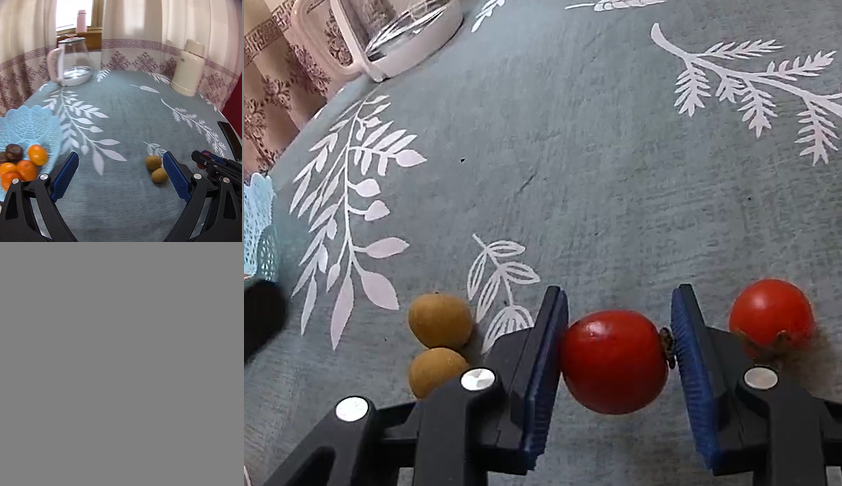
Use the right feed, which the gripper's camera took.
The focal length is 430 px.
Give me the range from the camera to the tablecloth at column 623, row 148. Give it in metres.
Depth: 0.215m.

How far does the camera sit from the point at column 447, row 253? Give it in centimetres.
The depth is 22.9cm.

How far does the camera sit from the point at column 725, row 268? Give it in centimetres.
I'd say 15.1cm.

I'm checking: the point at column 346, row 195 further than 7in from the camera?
yes

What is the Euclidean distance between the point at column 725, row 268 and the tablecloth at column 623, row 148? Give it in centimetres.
I get 9.1cm.

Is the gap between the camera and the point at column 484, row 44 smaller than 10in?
no

